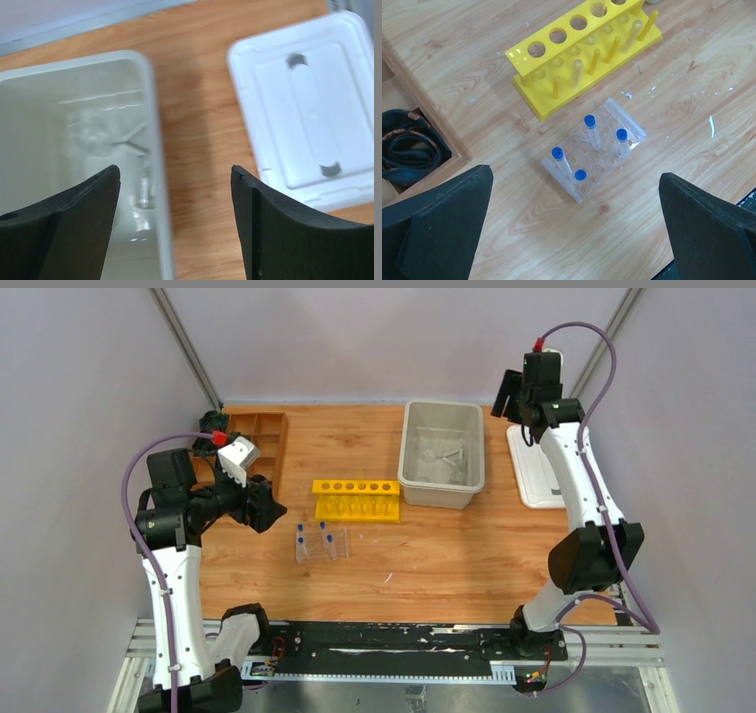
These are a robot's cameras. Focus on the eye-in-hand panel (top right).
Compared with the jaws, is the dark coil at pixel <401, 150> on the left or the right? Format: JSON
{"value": "left"}
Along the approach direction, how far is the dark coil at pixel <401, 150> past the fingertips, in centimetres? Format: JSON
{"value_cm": 13.8}
